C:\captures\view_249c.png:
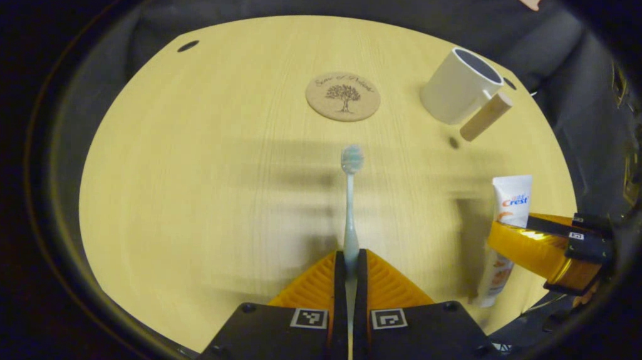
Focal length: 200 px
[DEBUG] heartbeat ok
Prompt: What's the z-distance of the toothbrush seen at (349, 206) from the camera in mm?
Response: 143mm.

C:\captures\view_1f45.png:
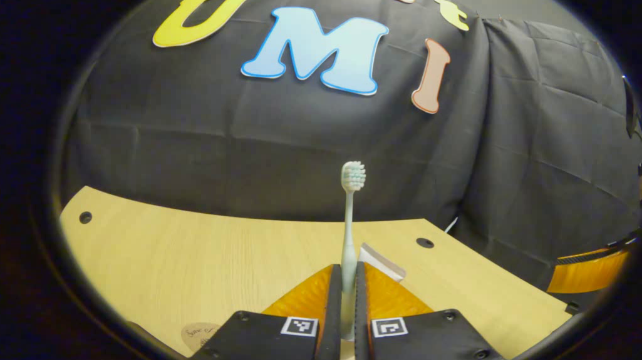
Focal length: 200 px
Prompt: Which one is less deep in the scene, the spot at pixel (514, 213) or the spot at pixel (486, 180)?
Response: The spot at pixel (514, 213).

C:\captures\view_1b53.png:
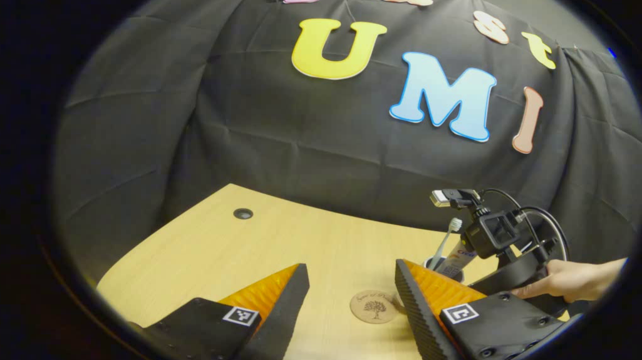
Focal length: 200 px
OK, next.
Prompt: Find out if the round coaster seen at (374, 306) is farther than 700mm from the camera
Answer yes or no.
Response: No.

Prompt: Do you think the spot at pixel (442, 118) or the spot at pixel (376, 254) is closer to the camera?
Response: The spot at pixel (376, 254).

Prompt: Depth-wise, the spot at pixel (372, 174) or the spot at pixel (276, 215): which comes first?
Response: The spot at pixel (276, 215).

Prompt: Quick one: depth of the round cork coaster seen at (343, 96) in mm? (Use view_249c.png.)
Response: 226mm.

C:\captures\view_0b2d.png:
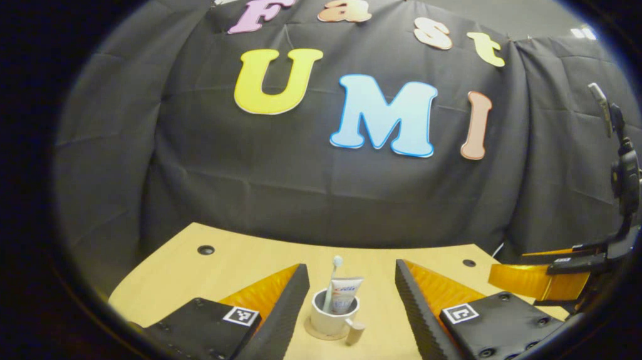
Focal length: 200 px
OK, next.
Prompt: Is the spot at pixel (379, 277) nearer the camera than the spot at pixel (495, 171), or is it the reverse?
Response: The spot at pixel (379, 277).

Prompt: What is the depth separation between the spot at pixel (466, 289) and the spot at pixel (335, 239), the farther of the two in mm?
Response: 743mm.

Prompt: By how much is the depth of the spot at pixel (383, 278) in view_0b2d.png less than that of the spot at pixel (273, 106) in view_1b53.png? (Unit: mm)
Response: 214mm.

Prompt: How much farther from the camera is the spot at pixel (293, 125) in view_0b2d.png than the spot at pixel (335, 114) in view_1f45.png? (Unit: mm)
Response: 185mm.

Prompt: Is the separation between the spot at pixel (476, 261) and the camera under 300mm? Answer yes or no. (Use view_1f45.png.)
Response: No.

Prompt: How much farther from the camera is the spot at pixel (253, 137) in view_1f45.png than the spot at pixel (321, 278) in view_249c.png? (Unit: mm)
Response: 420mm.

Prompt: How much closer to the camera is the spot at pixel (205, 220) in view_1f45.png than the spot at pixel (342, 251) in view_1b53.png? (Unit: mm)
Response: 83mm.

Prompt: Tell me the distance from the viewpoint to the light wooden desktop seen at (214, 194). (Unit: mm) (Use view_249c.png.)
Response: 173mm.

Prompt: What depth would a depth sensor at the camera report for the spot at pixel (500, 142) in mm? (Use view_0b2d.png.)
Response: 691mm.

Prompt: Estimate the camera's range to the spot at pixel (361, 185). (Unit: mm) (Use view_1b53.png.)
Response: 779mm.

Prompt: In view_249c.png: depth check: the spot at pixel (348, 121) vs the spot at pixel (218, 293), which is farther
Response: The spot at pixel (348, 121).

